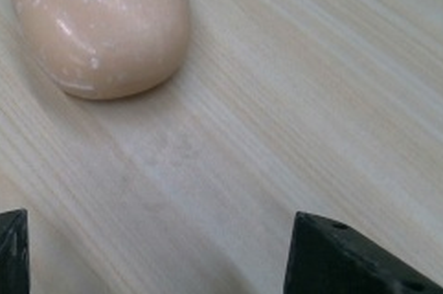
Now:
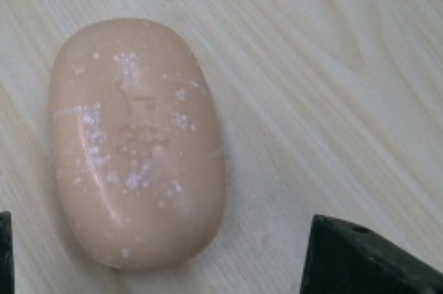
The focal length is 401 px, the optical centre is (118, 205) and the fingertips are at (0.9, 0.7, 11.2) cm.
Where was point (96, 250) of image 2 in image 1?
[65, 69]
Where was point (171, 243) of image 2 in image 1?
[140, 45]
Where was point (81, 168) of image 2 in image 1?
out of view
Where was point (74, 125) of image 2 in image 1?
out of view
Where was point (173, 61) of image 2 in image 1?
out of view
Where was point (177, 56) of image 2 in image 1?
out of view
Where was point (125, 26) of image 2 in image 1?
out of view
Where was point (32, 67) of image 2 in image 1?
out of view
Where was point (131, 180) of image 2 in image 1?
out of view
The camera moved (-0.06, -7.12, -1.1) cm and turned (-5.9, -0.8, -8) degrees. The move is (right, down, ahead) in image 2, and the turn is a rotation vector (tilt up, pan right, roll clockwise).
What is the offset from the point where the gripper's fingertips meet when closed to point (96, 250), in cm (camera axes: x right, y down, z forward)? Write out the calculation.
In image 1: (65, 69)
Lens distortion: small
Corrected for the turn = (65, 69) rotated by (5.9, 0.8, 8) degrees = (92, 15)
Disparity in y = 15 - 250 = -235 px
Pixels from centre = 15 - 205 = -190 px
Depth = (focal length × move down - pixels from centre × move ahead) / disparity = (401 × (-7.12) - (-190) × (-1.1)) / (-235) = (-2855.12 - 209) / (-235) = -3064.12 / (-235) = 13.0 cm
Right of the camera = (x - centre x) × depth / focal length = (96 - 118) × 13.0 / 401 = -0.7 cm
Down from the camera = (y - centre y) × depth / focal length = (250 - 205) × 13.0 / 401 = 1.5 cm
Offset = (right, down, depth) - fingertips = (-0.7, 1.5, 13.0) - (0.9, 0.7, 11.2) = (-1.6, 0.8, 1.8) cm
Between the fingers? no
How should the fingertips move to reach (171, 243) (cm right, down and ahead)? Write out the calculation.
In image 1: (140, 45)
Lens distortion: small
Corrected for the turn = (140, 45) rotated by (5.9, 0.8, 8) degrees = (173, 0)
Disparity in y = 0 - 243 = -243 px
Pixels from centre = 0 - 205 = -205 px
Depth = (focal length × move down - pixels from centre × move ahead) / disparity = (401 × (-7.12) - (-205) × (-1.1)) / (-243) = (-2855.12 - 225.5) / (-243) = -3080.62 / (-243) = 12.7 cm
Right of the camera = (x - centre x) × depth / focal length = (171 - 118) × 12.7 / 401 = 1.7 cm
Down from the camera = (y - centre y) × depth / focal length = (243 - 205) × 12.7 / 401 = 1.2 cm
Offset = (right, down, depth) - fingertips = (1.7, 1.2, 12.7) - (0.9, 0.7, 11.2) = (0.8, 0.5, 1.5) cm
Between the fingers? maybe
